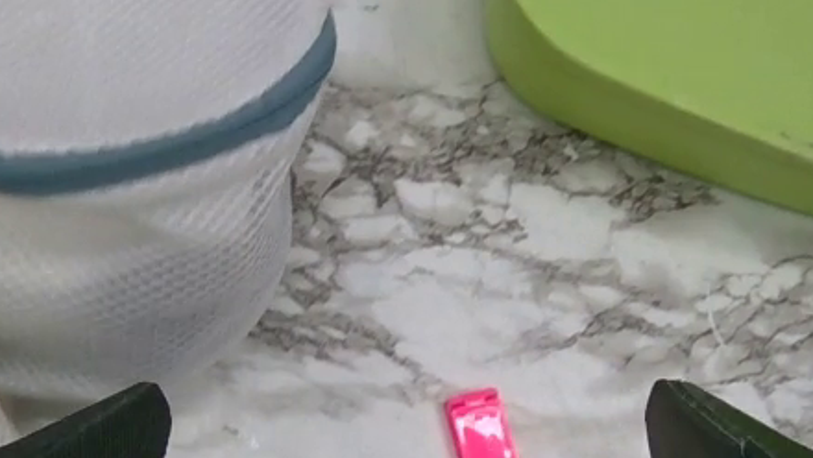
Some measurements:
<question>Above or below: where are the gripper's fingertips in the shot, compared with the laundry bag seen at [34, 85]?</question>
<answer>below</answer>
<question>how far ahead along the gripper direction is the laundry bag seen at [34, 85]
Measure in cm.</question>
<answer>10.8 centimetres</answer>
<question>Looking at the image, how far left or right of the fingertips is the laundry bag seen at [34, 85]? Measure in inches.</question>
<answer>4.2 inches left</answer>
